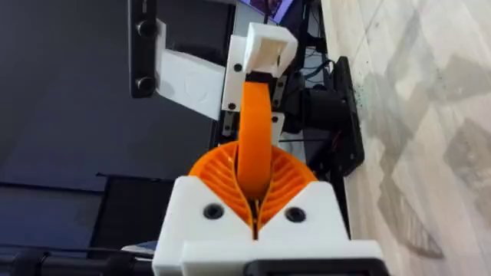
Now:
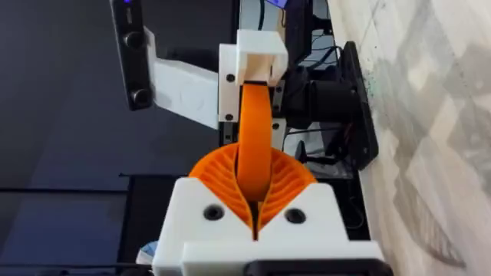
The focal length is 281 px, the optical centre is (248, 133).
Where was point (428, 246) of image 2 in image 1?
[409, 242]
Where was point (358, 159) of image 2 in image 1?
[344, 166]
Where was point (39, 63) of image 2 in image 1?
[23, 53]
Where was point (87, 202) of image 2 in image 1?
[58, 200]
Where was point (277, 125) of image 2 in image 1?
[276, 119]
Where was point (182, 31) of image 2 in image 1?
[175, 37]
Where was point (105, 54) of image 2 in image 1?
[94, 51]
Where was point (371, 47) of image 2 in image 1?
[363, 62]
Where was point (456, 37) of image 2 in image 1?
[441, 54]
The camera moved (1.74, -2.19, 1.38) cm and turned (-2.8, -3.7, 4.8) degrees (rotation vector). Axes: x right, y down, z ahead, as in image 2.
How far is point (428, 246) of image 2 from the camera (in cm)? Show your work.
Same point in image 1: (409, 242)
Lens distortion: small
With the camera's turn undone = (409, 242) rotated by (2.8, 3.7, -4.8) degrees = (439, 216)
Shift in y = 216 - 246 = -30 px
Pixels from centre = 216 - 133 = 83 px
Depth = (focal length * move down - pixels from centre * move ahead) / shift = (281 * (-2.19) - 83 * 1.38) / (-30) = (-615.39 - 114.54) / (-30) = -729.93 / (-30) = 24.3 cm
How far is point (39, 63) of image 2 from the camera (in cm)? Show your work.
Same point in image 1: (23, 53)
Lens distortion: small
With the camera's turn undone = (23, 53) rotated by (2.8, 3.7, -4.8) degrees = (43, 60)
Shift in x = 43 - 39 = 4 px, too small to triangulate
Estimated depth ≈ 197.7 cm
